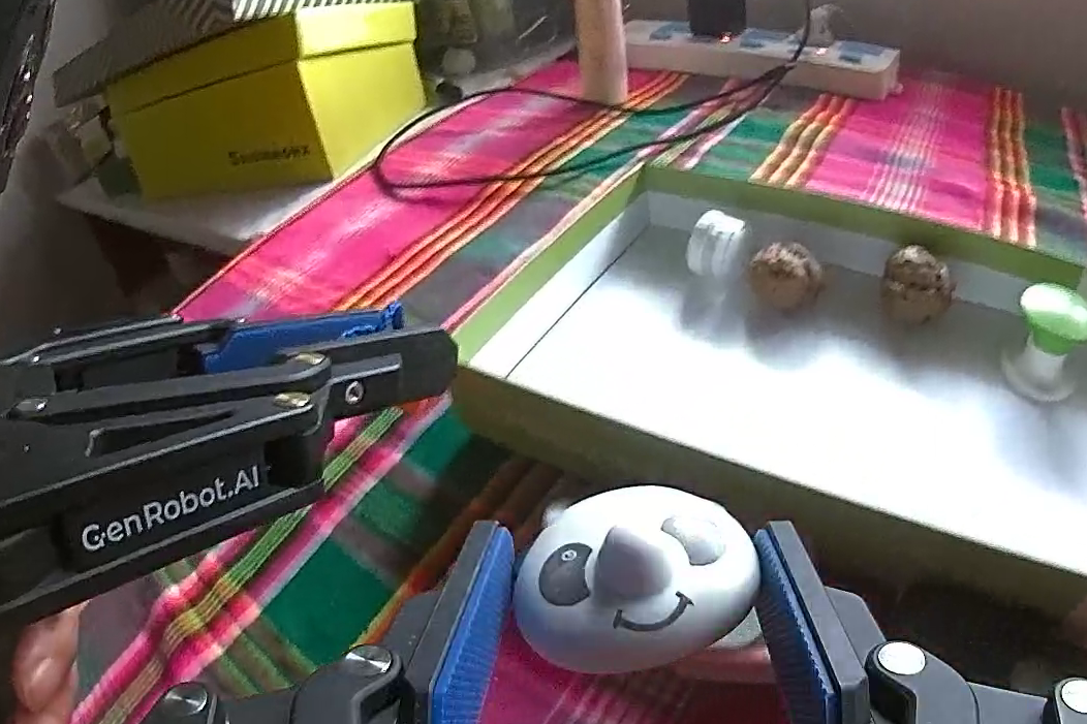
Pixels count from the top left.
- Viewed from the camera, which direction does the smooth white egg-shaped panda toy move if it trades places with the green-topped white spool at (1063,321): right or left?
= right
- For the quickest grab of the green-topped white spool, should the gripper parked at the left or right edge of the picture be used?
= right
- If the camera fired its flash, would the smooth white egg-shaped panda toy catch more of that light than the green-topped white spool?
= yes
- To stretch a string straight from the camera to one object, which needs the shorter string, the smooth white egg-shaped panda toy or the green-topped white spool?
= the smooth white egg-shaped panda toy
